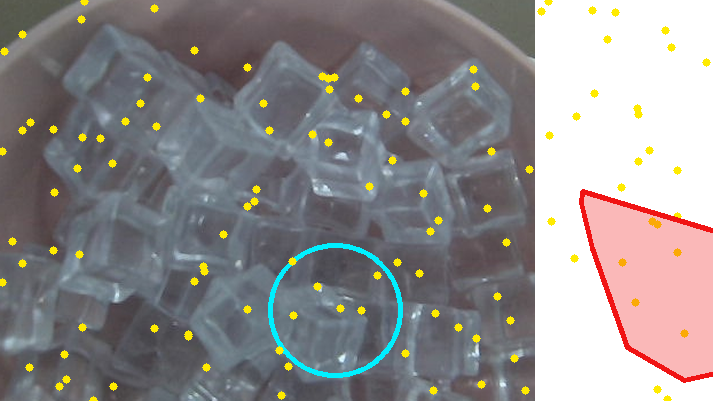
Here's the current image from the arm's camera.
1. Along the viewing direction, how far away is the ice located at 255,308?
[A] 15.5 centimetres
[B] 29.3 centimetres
[A]
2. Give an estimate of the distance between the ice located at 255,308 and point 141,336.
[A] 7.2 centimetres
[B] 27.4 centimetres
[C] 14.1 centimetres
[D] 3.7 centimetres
[D]
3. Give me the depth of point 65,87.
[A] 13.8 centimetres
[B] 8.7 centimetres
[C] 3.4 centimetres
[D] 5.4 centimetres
[A]
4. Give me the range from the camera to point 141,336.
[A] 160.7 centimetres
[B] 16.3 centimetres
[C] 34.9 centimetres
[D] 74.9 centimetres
[B]
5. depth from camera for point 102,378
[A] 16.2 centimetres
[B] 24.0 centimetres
[A]
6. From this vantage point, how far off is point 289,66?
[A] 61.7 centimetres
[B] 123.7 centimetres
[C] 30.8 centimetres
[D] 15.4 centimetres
[D]
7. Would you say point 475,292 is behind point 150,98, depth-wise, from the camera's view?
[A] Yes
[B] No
[A]
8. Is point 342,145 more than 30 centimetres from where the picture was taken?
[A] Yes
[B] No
[B]
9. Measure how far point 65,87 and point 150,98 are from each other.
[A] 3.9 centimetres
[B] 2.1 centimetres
[B]
